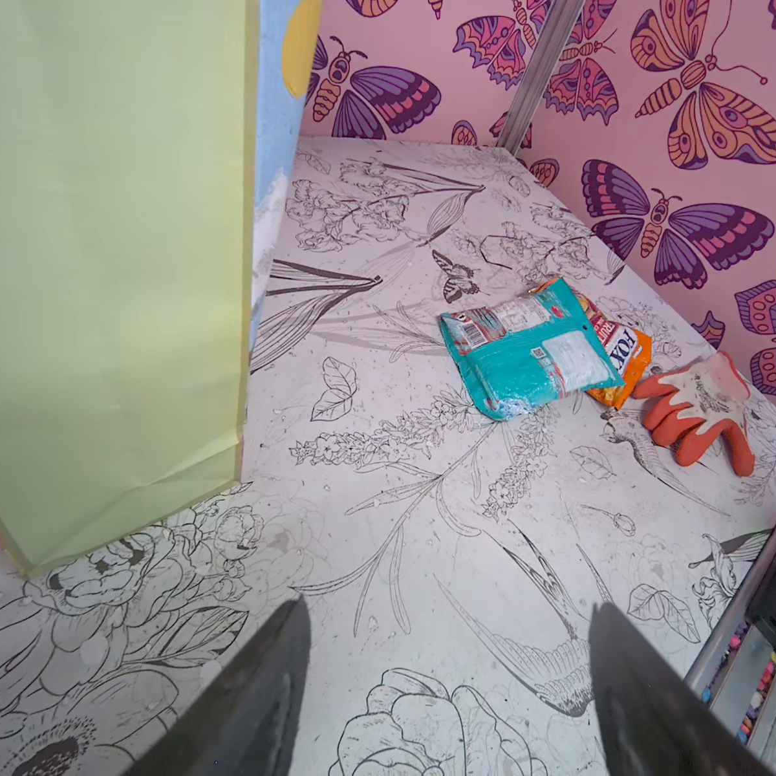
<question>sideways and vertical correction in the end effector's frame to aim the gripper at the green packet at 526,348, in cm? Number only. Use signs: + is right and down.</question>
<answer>8.4, 8.3</answer>
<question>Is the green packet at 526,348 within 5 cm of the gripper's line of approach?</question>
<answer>no</answer>
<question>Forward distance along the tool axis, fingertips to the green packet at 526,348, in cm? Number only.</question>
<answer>34.2</answer>
